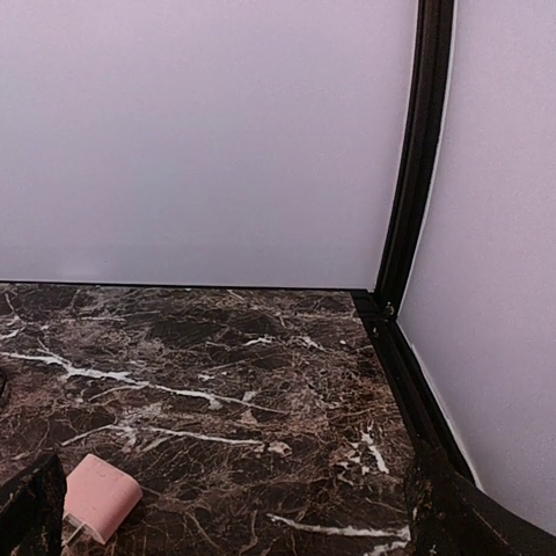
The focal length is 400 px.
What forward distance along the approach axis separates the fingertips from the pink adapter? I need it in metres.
0.063
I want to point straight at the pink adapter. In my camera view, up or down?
down
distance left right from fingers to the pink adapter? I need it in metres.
left 0.076
